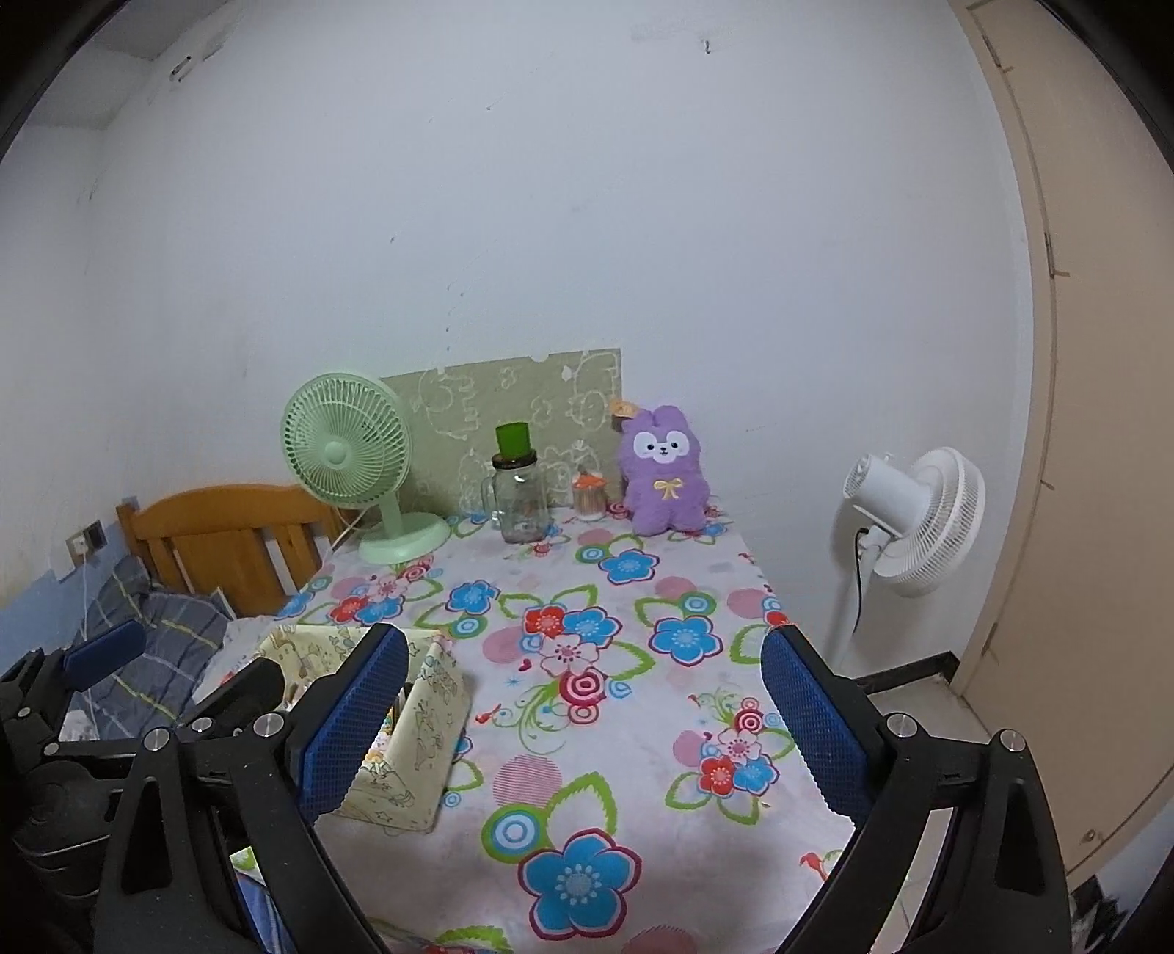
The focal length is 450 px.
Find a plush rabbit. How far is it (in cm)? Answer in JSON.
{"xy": [666, 494], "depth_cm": 69.1}
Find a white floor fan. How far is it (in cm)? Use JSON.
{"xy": [927, 511], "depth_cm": 62.3}
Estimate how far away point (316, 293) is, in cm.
69.4
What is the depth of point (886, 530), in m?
0.691
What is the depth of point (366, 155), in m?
0.589
